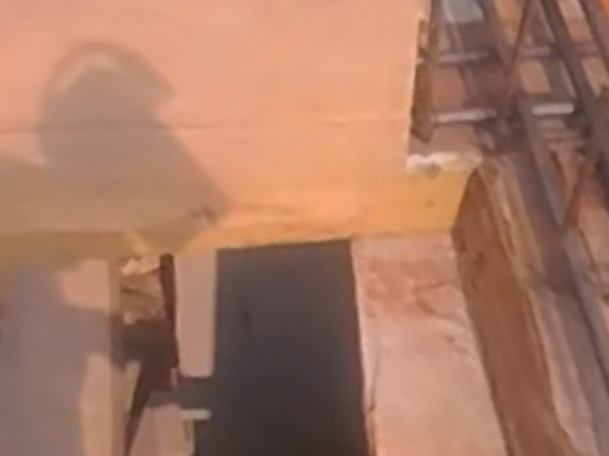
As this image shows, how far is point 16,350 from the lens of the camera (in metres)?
1.826

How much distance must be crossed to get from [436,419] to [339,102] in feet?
0.618

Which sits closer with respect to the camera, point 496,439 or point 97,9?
point 97,9

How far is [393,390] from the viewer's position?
26.73 inches

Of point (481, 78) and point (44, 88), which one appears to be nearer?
point (44, 88)

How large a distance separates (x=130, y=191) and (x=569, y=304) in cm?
22.6

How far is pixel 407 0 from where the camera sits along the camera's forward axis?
0.559 metres

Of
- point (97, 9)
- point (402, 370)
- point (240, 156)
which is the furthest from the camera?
point (402, 370)

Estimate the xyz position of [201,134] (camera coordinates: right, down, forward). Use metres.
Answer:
(-0.050, -0.045, 0.601)

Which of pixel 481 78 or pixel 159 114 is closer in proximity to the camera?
pixel 159 114

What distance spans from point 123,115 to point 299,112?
0.083 metres

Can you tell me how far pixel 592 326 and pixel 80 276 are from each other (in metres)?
1.307

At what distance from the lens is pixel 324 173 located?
62.6cm

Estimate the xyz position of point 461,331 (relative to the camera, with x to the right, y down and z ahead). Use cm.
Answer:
(8.9, 5.8, 70.7)

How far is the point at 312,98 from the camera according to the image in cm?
58.8

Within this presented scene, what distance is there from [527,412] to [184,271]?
2.273 m

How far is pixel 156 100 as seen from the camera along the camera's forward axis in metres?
0.584

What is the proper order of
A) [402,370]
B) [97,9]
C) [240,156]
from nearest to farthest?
1. [97,9]
2. [240,156]
3. [402,370]

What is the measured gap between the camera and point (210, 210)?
0.645m

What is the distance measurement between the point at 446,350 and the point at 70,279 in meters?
1.208

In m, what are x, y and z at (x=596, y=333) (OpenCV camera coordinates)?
(0.141, 0.051, 0.604)

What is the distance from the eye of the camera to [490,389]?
26.69 inches

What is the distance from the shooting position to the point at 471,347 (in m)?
0.701
